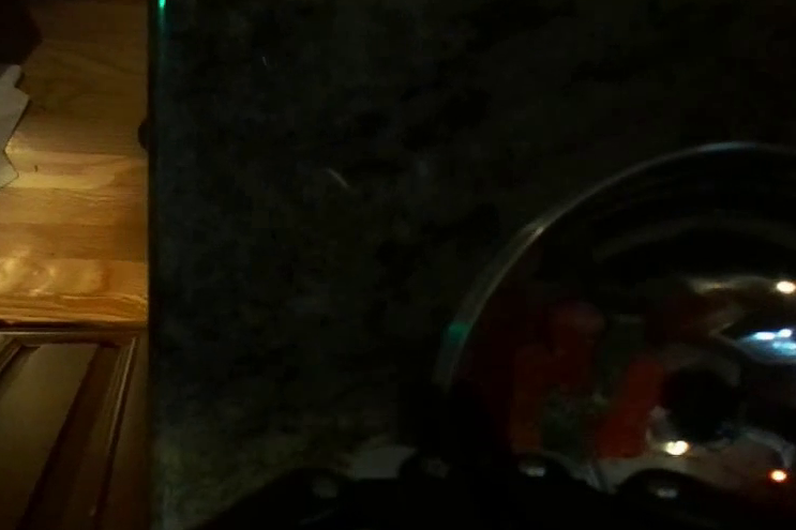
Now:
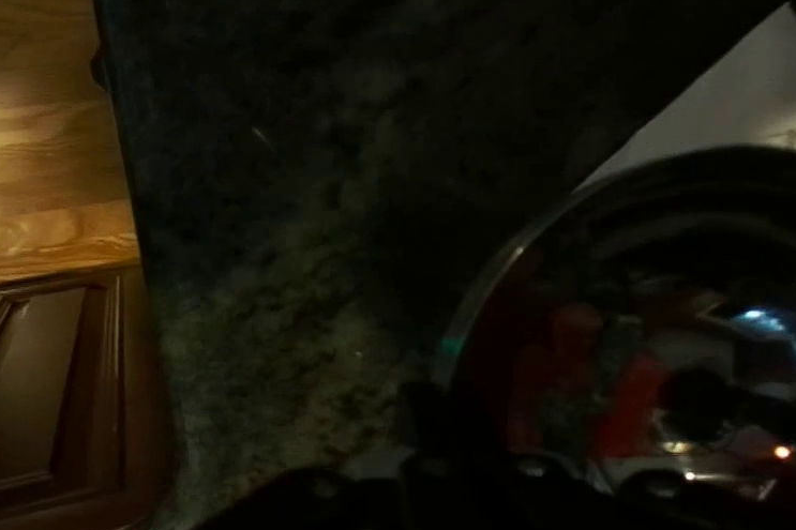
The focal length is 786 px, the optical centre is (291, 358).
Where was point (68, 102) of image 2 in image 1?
[119, 156]
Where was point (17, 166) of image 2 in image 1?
[57, 210]
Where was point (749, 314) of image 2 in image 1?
moved
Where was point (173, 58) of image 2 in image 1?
[223, 139]
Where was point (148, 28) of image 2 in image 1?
[202, 102]
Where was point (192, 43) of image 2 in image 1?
[248, 126]
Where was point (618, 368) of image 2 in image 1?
moved
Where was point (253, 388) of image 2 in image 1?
hidden
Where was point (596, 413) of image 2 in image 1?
moved
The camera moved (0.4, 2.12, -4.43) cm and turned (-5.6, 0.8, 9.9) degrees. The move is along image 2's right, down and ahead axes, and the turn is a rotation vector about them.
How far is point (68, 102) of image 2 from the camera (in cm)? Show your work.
Same point in image 1: (119, 156)
Lens distortion: small
Corrected for the turn = (119, 156) rotated by (5.6, -0.8, -9.9) degrees = (62, 106)
Disparity in x = 62 - 68 = -6 px, too small to triangulate
Depth by eye ~ 117.5 cm
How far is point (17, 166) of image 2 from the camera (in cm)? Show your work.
Same point in image 1: (57, 210)
Lens distortion: small
Corrected for the turn = (57, 210) rotated by (5.6, -0.8, -9.9) degrees = (11, 173)
Disparity in y = 173 - 166 = 7 px, too small to triangulate
Depth by eye ~ 118.8 cm
